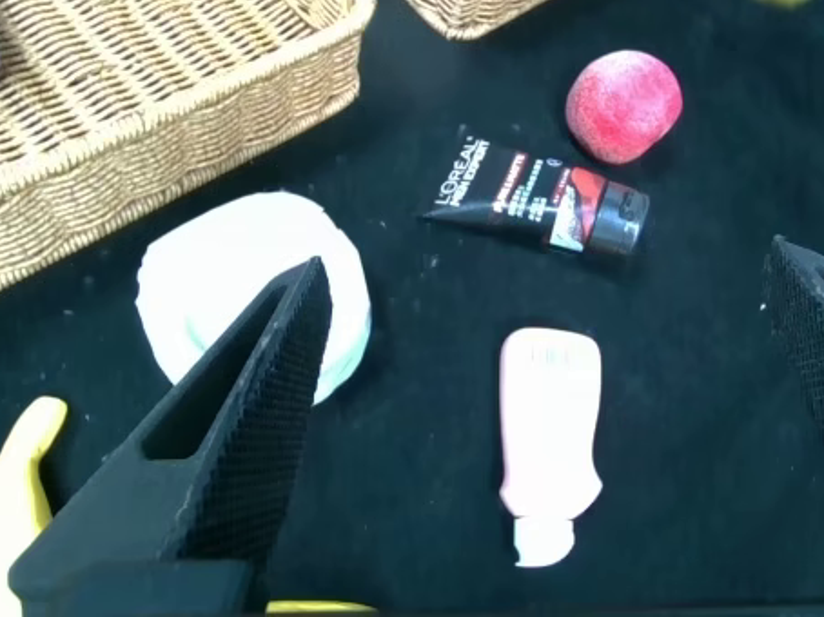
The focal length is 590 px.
(1) Looking at this picture, how long is the pink bottle at (549, 425)? (Unit: centimetres) Roughly is fine. Just the number.
Solution: 11
(2) Tell me how wide the pink bottle at (549, 425) is. (Unit: centimetres) Roughly is fine. Just the number.
Solution: 5
(3) the depth at the pink bottle at (549, 425)? (Unit: centimetres) Roughly is fine. Just the number.
Solution: 29
